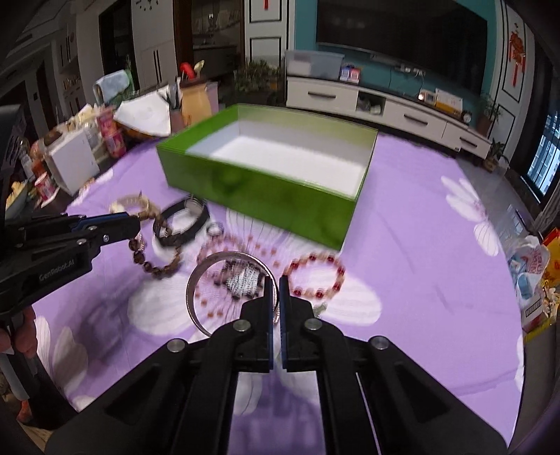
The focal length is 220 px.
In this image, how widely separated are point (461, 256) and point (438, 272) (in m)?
0.066

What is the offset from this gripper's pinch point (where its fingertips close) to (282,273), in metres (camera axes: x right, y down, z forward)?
(0.005, 0.009, 0.082)

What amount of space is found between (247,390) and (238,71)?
2.162 m

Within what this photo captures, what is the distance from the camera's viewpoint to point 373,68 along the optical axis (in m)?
1.429

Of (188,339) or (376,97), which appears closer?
(188,339)

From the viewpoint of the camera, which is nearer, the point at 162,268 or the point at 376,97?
the point at 162,268

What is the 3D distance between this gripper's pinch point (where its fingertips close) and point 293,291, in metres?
0.072

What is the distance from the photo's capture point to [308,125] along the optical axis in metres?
0.346

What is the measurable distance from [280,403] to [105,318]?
19.4 centimetres

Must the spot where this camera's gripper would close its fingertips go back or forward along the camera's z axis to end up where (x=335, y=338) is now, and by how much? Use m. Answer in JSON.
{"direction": "back", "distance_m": 0.060}

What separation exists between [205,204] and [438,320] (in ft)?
0.966

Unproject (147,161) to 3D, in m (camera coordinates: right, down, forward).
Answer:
(-0.269, -0.136, 0.375)

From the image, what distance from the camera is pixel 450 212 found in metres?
0.277

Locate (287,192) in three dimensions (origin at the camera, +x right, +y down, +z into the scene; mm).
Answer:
(10, -33, 203)

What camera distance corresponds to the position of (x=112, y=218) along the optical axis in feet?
0.445

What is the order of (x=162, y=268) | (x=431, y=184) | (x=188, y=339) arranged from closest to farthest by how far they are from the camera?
(x=188, y=339), (x=162, y=268), (x=431, y=184)

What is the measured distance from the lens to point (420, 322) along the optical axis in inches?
6.50

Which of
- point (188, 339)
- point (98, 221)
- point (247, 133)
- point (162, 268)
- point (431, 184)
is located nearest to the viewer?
point (98, 221)

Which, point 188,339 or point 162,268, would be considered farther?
point 162,268

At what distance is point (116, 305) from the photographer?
0.569ft

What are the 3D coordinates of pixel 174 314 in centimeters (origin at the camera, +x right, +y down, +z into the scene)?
(-9.7, 8.2, 17.6)

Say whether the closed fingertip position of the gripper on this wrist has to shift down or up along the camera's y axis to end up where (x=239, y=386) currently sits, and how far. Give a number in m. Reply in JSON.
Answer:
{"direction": "down", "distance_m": 0.090}

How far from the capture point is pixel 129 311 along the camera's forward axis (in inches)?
6.76

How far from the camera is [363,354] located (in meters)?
0.067

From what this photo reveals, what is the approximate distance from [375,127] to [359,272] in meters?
1.838

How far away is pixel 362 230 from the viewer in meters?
0.250

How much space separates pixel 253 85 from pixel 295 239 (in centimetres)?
196.0
